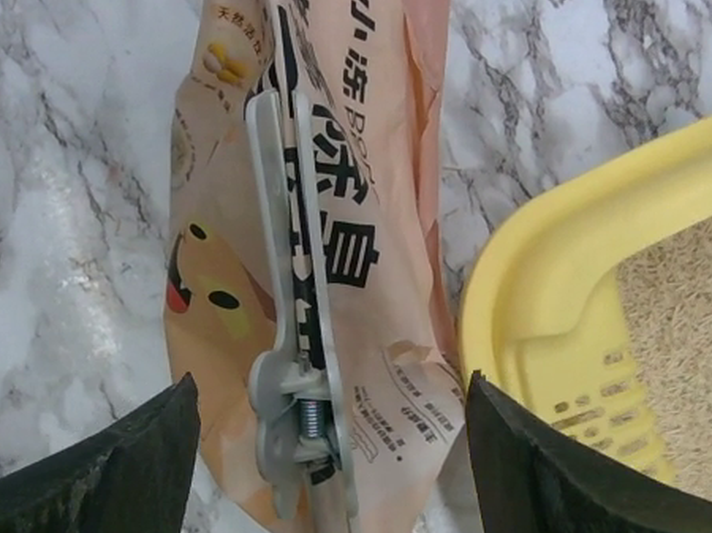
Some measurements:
How far is the spot at pixel <146, 277> from where the picture was taken? 31.5 cm
Estimate depth: the bag at <393, 247>. 17.4 cm
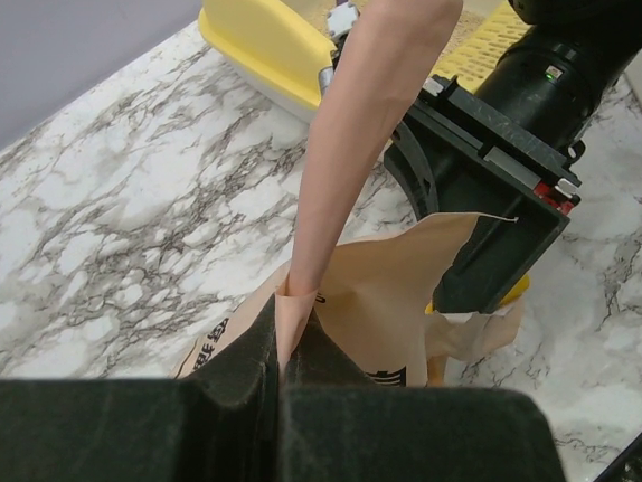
How far is the spot at pixel <91, 106> from where the picture was taken? 59.8 cm
Estimate depth: the spot at pixel <638, 103>. 42.0 cm
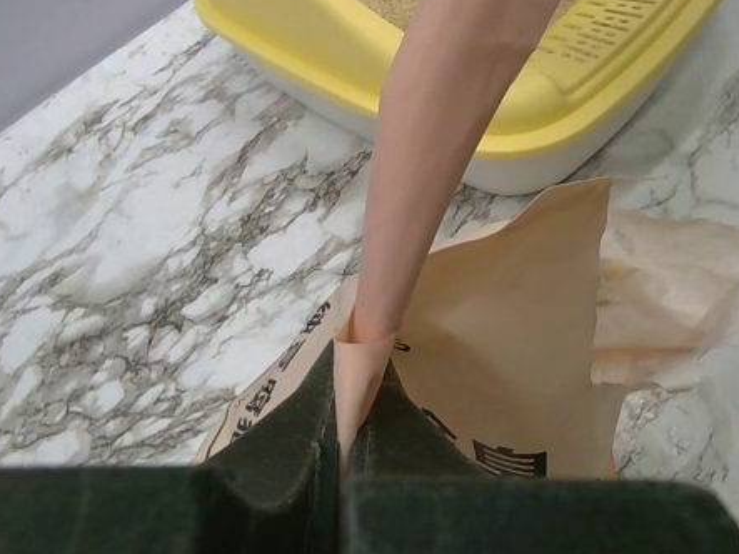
How far is the litter box at <583, 119> from where the picture was taken? 35.4 cm
Estimate depth: the pinkish-tan bag at <516, 349>. 15.1 cm
